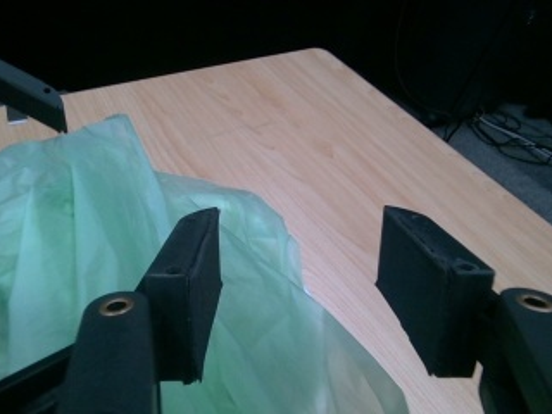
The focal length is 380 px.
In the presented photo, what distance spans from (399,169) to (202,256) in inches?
18.03

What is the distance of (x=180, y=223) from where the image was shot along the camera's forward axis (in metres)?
0.093

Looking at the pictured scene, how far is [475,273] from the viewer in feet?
0.225

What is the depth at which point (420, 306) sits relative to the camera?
0.264 ft

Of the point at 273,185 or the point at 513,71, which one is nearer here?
the point at 273,185

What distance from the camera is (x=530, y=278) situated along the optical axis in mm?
410

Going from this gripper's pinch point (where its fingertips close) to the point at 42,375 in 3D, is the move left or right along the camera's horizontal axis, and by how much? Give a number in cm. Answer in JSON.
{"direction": "left", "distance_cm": 4.4}

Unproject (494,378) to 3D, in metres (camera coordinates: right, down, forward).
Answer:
(0.039, 0.030, 0.067)

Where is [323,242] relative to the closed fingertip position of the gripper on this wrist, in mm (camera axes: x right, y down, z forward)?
(43, 31, 284)

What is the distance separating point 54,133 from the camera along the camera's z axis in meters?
0.438

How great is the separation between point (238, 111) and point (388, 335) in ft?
1.136

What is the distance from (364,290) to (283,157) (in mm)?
196

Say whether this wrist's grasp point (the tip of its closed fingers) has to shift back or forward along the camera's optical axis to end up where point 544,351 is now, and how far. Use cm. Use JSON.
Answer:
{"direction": "back", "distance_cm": 5.9}

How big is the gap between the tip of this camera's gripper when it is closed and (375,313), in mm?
270

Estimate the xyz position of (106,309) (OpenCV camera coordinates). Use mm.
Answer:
(-29, 17, 63)

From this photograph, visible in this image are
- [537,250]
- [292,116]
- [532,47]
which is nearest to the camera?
[537,250]

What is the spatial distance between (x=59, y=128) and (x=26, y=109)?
0.64 inches

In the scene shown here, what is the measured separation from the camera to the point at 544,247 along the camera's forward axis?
44.6 centimetres

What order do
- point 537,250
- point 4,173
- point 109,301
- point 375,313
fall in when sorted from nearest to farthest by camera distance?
point 109,301 → point 4,173 → point 375,313 → point 537,250

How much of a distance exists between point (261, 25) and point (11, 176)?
1.083 meters

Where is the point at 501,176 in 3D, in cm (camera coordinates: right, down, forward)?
(97.7, -13.2, 164.6)

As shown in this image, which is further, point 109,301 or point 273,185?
point 273,185

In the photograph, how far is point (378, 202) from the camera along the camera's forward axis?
45.0 centimetres

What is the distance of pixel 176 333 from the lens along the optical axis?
0.070 meters

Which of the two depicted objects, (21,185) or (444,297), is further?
(21,185)

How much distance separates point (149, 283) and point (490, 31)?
5.564 ft

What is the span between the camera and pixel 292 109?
1.798 feet
